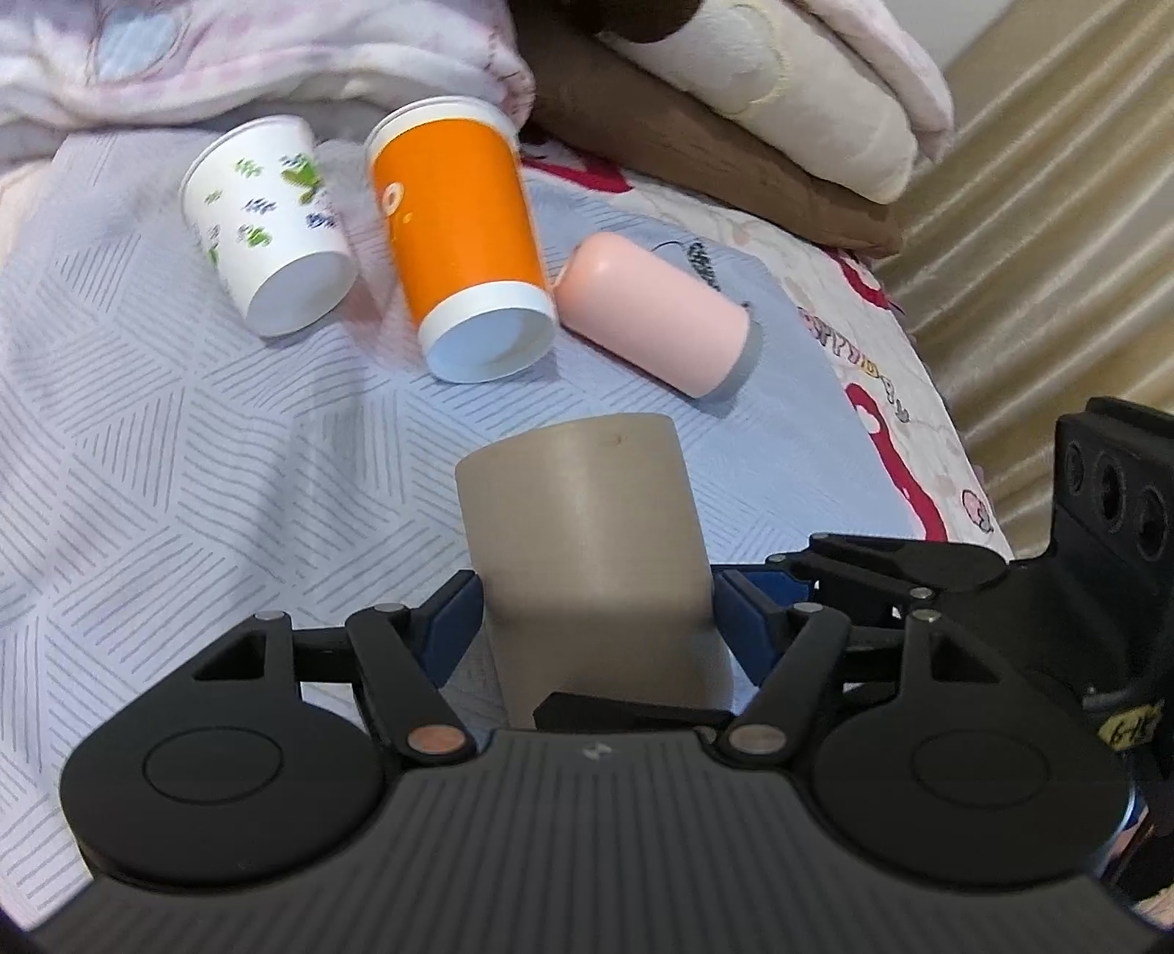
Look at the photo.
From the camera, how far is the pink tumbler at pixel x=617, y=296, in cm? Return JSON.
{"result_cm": 27.8}
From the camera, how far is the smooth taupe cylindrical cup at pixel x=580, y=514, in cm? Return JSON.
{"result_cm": 13.6}
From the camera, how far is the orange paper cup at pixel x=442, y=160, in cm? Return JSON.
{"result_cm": 22.5}
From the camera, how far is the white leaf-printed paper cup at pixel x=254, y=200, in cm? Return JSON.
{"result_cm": 16.9}
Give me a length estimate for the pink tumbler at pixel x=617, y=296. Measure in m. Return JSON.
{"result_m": 0.117}
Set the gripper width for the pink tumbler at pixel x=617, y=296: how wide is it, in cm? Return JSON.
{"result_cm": 5.9}
